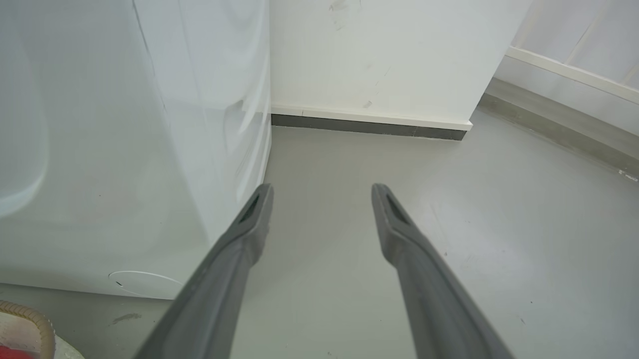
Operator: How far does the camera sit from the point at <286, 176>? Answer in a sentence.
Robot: From the lens, the point at <286, 176> is about 0.676 m away.
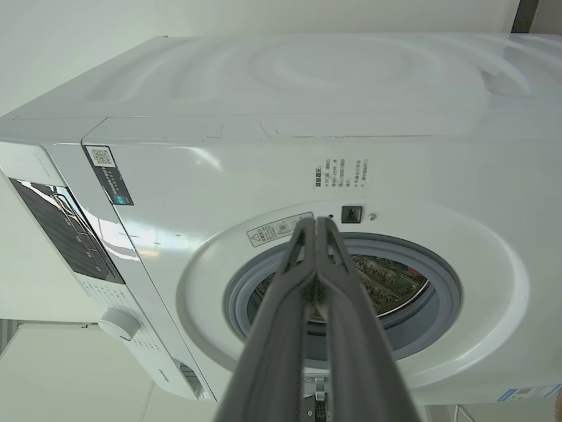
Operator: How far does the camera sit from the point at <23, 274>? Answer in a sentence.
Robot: From the lens, the point at <23, 274> is about 1.312 m away.
